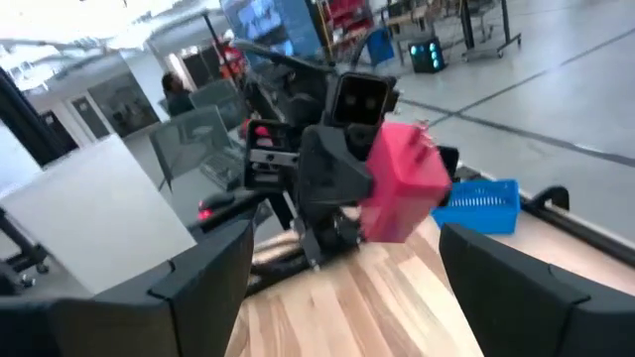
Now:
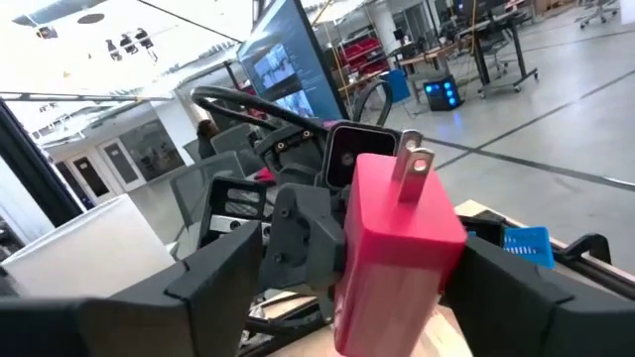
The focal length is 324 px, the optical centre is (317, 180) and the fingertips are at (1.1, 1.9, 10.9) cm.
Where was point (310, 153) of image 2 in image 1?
[315, 87]
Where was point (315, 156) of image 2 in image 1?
[319, 90]
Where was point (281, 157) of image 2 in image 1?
[291, 87]
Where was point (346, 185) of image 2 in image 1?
[352, 124]
